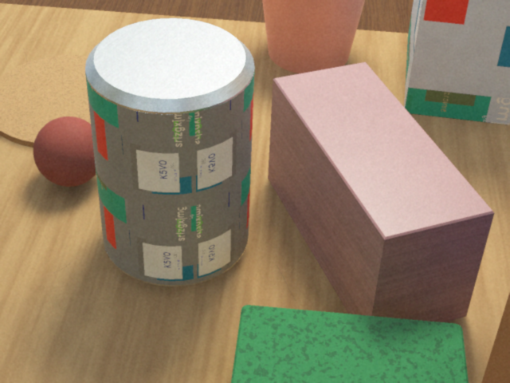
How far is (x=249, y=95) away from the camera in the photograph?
15.28 inches

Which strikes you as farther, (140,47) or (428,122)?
(428,122)

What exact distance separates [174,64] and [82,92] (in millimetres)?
183

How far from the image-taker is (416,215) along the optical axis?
0.38 meters

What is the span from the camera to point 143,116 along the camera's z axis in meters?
0.37

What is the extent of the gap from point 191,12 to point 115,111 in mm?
2115

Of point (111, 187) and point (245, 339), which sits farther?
point (111, 187)

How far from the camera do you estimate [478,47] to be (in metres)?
0.52

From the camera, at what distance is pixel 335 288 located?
0.43m

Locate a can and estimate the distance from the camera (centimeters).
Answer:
(172,148), 37.7 centimeters

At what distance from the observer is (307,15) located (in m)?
0.55

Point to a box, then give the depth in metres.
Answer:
[374,196], 0.388 metres

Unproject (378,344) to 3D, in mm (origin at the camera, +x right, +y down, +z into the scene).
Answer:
(52, 64, 373)

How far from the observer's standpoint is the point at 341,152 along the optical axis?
0.41 meters

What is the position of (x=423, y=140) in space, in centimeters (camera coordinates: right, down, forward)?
(7.9, -2.4, 42.0)

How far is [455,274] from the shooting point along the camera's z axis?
401 millimetres

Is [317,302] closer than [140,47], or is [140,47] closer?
[140,47]

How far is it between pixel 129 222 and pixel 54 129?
0.09 meters

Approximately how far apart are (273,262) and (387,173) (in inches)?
3.28
